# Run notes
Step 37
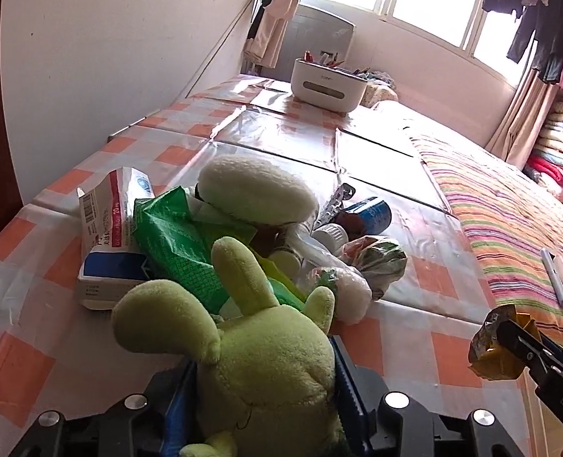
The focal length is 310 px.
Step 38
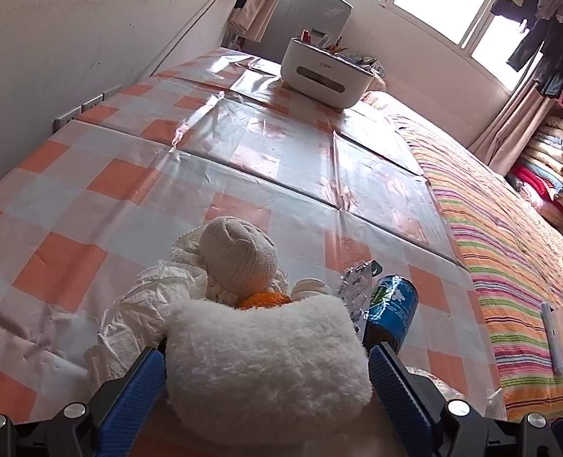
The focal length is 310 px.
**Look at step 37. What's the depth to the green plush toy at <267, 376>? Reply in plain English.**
Along the camera's viewing axis, the green plush toy at <267, 376> is 82 mm out.

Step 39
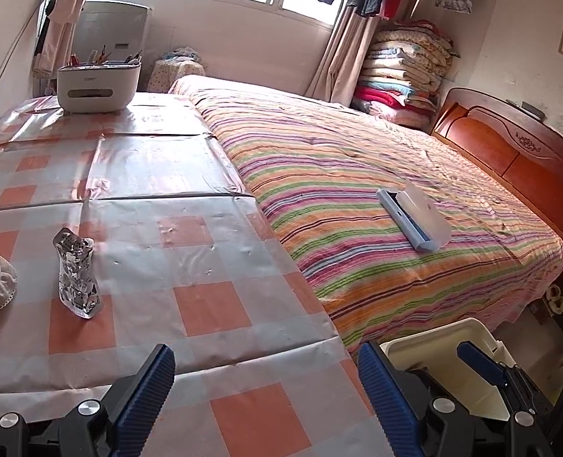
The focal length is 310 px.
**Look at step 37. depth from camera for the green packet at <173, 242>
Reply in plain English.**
The depth of the green packet at <173, 242> is 173 mm.

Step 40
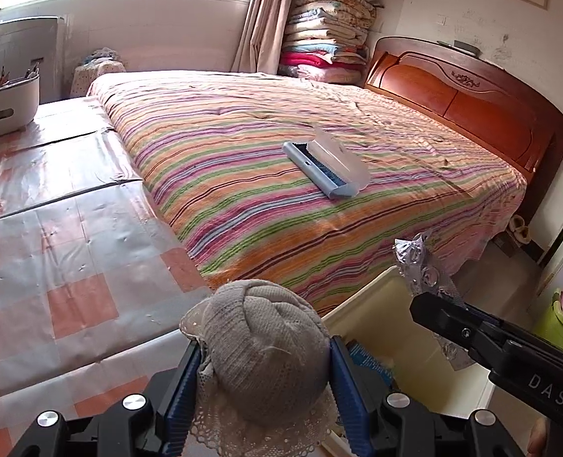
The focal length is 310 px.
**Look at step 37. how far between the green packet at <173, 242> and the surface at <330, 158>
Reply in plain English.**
Taking depth into account, the green packet at <173, 242> and the surface at <330, 158> are 398 mm apart.

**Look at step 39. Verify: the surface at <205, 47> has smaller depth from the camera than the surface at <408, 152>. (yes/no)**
no

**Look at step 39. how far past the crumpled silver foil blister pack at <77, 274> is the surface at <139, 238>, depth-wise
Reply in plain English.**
Along the optical axis, the surface at <139, 238> is offset behind the crumpled silver foil blister pack at <77, 274> by 68 mm.

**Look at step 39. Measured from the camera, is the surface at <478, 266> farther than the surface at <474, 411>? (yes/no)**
yes

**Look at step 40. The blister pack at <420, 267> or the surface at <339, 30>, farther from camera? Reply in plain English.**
Of the two, the blister pack at <420, 267> and the surface at <339, 30>, the farther is the surface at <339, 30>.

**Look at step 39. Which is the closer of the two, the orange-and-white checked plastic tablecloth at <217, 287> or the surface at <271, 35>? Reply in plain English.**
Looking at the orange-and-white checked plastic tablecloth at <217, 287> and the surface at <271, 35>, what sits nearer the lens is the orange-and-white checked plastic tablecloth at <217, 287>.

